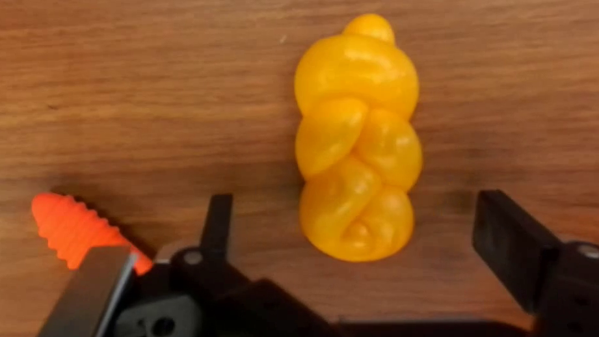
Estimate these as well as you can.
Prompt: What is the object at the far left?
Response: An orange, ridged, pointed object, perhaps a toy carrot.

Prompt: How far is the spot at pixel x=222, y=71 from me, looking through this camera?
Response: 16.5 cm

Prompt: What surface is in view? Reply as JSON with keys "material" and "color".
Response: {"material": "wood or wood-grain", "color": "brown"}

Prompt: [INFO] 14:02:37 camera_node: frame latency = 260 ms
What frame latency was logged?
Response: 260 ms

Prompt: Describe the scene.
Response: A shiny, yellow-orange, braided-looking object lies on a brown wood-grain surface. Dark gripper fingers reach in from the bottom on either side of it. An orange ridged object lies at the left, partly hidden by the gripper.

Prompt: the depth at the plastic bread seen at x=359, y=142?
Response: 14.7 cm

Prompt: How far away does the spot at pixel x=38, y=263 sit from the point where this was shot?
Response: 18.5 cm

